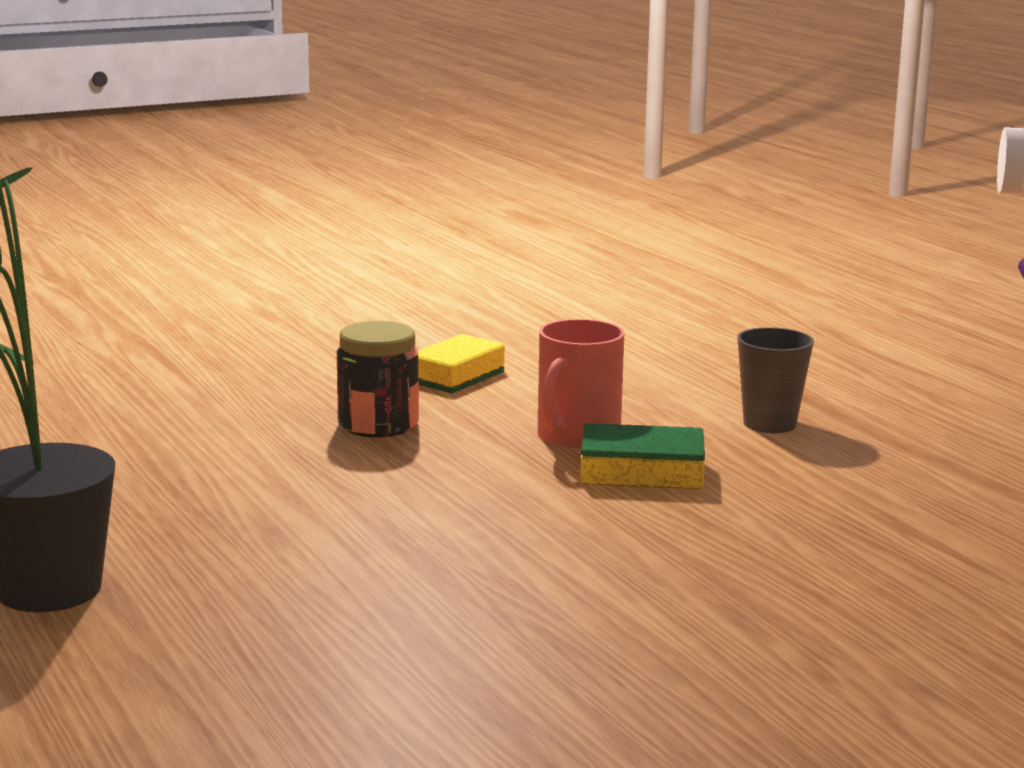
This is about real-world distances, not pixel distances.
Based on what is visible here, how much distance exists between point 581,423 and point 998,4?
12.237 feet

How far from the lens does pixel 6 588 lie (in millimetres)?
1312

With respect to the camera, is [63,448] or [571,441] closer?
[63,448]

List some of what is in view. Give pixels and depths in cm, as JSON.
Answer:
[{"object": "sponge", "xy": [642, 456], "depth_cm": 155.2}, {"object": "mug", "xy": [578, 378], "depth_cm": 162.7}]

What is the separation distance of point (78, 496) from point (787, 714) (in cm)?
53.0

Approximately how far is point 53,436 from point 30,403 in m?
0.375

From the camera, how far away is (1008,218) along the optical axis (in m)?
2.539

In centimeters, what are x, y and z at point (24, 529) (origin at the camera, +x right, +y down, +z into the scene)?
(-35.4, 10.6, 128.0)

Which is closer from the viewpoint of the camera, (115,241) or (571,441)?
(571,441)

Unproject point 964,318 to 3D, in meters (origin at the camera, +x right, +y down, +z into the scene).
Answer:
(0.530, -0.077, 2.065)

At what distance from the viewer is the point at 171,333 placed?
1.968 m

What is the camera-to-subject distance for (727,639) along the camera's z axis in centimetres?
128.9

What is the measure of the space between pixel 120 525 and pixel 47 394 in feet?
1.152

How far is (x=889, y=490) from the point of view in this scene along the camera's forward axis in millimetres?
1563

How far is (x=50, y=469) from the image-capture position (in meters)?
1.318

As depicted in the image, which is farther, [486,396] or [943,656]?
[486,396]

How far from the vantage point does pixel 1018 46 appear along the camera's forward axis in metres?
4.181

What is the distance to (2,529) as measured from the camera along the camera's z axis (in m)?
1.283
